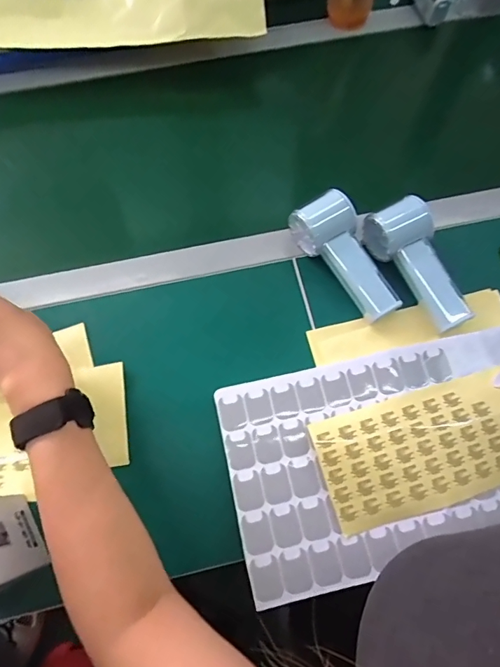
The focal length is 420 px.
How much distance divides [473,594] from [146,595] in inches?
8.27

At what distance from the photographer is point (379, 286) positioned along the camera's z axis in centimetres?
46.5

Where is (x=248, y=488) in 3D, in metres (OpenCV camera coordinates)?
(-0.002, 0.147, 0.401)

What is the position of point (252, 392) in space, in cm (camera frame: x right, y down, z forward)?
(0.2, 5.9, 43.1)

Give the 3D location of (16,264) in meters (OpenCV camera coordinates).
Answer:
(-0.747, -0.221, 1.357)

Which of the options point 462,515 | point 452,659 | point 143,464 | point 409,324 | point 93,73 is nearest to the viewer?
point 452,659

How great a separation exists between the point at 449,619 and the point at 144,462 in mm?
295

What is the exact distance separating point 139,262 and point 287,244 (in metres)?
0.179

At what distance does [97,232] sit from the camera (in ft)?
4.233

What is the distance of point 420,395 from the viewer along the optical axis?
1.365 feet

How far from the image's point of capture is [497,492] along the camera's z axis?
0.395 metres

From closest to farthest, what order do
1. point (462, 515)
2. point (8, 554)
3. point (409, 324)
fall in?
point (8, 554)
point (462, 515)
point (409, 324)

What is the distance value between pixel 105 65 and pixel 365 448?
621mm

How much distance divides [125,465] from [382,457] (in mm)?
251

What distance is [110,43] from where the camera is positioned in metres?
0.546

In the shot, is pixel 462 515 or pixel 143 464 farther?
pixel 143 464

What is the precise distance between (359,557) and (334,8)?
0.788 m

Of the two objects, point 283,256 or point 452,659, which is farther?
point 283,256

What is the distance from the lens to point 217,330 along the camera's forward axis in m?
0.471

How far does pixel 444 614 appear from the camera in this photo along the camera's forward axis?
0.803 feet

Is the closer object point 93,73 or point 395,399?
point 395,399

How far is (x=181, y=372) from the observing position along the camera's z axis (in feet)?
1.515

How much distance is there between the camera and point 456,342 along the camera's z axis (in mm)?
446
